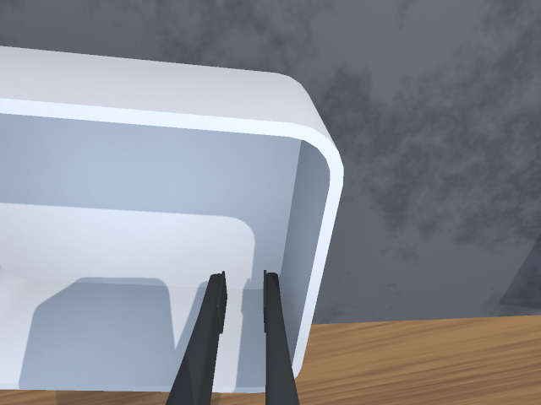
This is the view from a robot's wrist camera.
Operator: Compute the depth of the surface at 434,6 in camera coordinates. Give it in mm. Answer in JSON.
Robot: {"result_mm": 103}
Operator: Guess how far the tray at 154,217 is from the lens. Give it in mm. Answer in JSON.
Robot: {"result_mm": 129}
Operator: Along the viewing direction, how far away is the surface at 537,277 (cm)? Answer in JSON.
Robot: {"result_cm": 15.6}
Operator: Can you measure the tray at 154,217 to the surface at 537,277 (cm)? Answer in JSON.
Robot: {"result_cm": 15.4}
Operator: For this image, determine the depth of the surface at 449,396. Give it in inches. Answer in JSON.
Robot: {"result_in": 7.9}
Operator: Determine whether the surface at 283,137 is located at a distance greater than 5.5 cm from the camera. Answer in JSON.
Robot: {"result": true}
